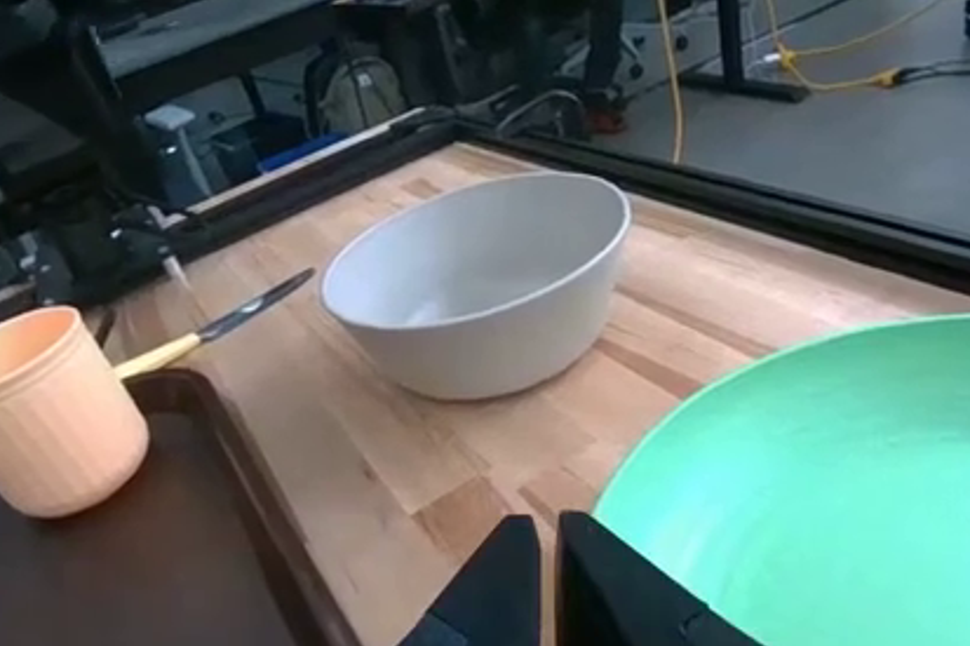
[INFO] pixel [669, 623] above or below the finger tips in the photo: Below
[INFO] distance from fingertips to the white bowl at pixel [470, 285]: 0.388 meters
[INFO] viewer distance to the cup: 0.367 meters
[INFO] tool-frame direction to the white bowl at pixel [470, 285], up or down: Down
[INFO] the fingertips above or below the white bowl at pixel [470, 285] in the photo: Below
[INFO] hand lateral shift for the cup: Left by 0.227 meters
